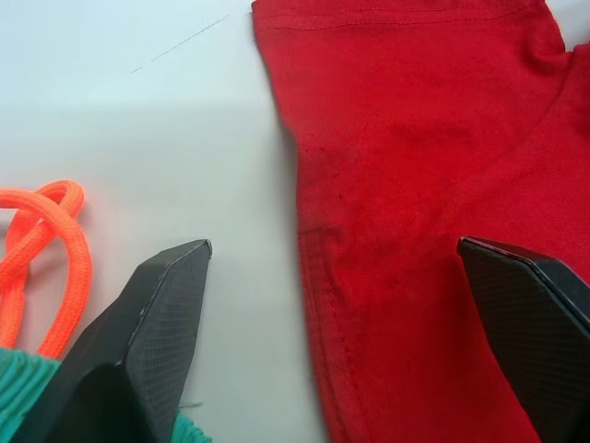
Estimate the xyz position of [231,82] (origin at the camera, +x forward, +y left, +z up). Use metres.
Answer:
(0.136, 0.024, 0.052)

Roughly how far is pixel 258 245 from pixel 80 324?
0.163ft

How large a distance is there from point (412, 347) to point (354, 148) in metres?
0.060

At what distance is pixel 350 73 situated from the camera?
0.437 feet

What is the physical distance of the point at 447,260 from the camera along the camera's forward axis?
0.096 metres

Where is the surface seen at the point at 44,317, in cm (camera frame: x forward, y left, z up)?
(9.2, 6.4, -2.5)

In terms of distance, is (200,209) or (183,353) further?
(200,209)

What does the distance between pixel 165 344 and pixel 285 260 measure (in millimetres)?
44

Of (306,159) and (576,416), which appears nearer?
(576,416)

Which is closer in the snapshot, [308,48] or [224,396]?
[224,396]

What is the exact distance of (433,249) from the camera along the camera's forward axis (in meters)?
0.097

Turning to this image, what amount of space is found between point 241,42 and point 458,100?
87 millimetres

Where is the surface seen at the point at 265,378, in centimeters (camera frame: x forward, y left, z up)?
(9.0, 0.8, -3.9)

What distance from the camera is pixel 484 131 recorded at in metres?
0.124

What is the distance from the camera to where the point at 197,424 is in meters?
0.085

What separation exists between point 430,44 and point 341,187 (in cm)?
8.0

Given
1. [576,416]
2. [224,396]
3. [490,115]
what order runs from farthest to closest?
[490,115], [224,396], [576,416]

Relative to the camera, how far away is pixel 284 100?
127 millimetres

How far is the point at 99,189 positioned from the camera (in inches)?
4.34

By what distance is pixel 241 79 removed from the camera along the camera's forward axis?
136 mm

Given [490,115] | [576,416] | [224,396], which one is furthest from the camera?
[490,115]

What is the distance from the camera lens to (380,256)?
0.319 ft

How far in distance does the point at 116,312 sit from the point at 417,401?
6.8 cm
